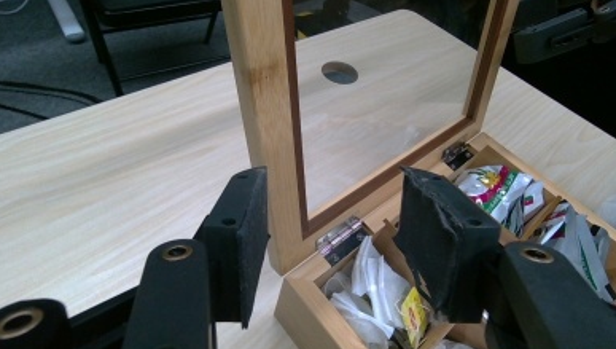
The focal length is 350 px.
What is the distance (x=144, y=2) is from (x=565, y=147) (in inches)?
38.26

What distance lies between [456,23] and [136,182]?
11.20 inches

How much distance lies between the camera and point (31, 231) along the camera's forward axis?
0.875 ft

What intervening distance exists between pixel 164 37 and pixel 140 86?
349mm

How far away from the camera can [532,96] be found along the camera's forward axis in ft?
1.624

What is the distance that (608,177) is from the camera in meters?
0.412

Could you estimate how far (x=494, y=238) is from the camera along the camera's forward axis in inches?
2.91

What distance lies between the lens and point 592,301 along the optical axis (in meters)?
0.056

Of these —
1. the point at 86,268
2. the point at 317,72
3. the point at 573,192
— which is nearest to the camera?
the point at 317,72

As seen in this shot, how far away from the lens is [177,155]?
33.5cm

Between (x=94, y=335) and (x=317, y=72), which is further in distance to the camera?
(x=317, y=72)

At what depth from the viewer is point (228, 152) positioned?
347 mm

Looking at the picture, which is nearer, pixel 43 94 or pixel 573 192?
pixel 573 192

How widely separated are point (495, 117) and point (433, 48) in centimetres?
28.5

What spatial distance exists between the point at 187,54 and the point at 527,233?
4.749ft

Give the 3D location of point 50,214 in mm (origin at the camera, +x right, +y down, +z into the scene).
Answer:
(-210, 32, 278)

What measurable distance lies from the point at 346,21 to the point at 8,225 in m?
0.296

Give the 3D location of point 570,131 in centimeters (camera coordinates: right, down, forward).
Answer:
(35.0, -5.7, 45.8)

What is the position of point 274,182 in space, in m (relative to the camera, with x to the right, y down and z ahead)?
(-0.016, 0.004, 0.164)

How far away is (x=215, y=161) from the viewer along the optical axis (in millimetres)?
337

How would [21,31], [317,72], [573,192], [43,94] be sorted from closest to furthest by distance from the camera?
[317,72] < [573,192] < [43,94] < [21,31]

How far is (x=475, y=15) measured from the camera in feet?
0.776

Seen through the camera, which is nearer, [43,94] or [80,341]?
[80,341]
